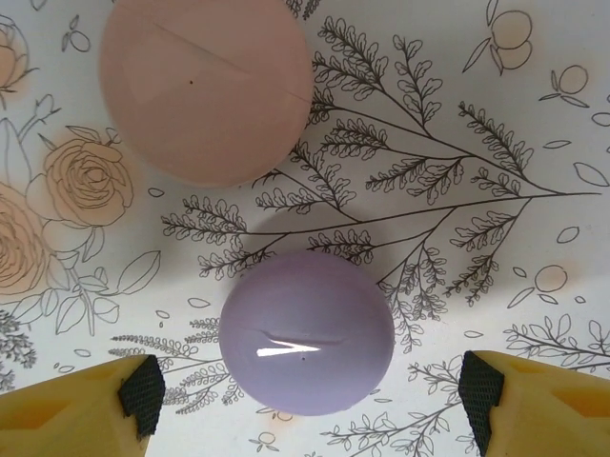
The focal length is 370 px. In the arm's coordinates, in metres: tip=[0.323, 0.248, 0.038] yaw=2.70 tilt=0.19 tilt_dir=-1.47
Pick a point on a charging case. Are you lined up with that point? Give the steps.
Charging case: pixel (307, 333)
Where the gripper would land: (314, 351)
Offset right in the picture ~ -0.002 m
Offset up in the picture ~ 0.006 m
Picture right, in the arm's axes = (cos(yaw), sin(yaw)) = (cos(2.70), sin(2.70)) = (-0.904, 0.427)
Picture up, in the arm's axes = (-sin(yaw), cos(yaw)) = (-0.427, -0.904)
Move = offset right * picture right + offset up * picture up = -0.002 * (-0.904, 0.427) + 0.006 * (-0.427, -0.904) = (-0.001, -0.006) m
Goal = tip + move = (0.323, 0.248) + (-0.001, -0.006) = (0.322, 0.242) m
Length of the move = sqrt((-0.001)**2 + (-0.006)**2) = 0.006 m
Lined up (within 0.02 m)? 0.006 < 0.02, so yes
